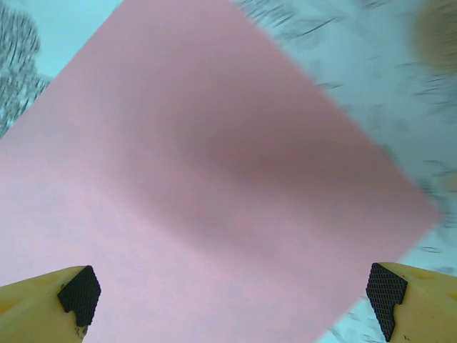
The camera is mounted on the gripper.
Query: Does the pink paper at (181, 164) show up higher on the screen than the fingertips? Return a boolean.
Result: true
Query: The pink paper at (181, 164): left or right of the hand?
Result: left
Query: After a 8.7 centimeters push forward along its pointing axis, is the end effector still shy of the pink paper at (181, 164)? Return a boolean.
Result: false
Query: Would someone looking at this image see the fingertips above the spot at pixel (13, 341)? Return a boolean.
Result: true
